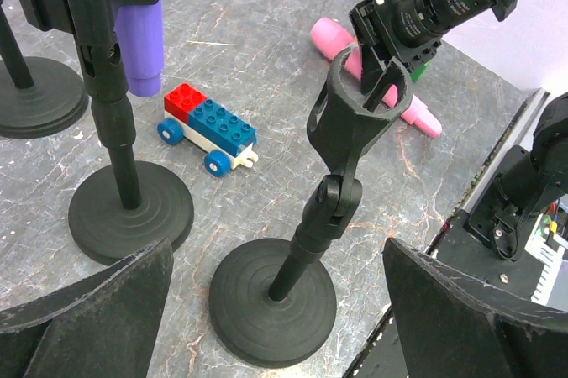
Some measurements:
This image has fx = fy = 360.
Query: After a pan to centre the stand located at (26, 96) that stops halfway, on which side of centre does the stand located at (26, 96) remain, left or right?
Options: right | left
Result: left
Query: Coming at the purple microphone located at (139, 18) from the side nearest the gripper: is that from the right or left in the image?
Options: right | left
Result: right
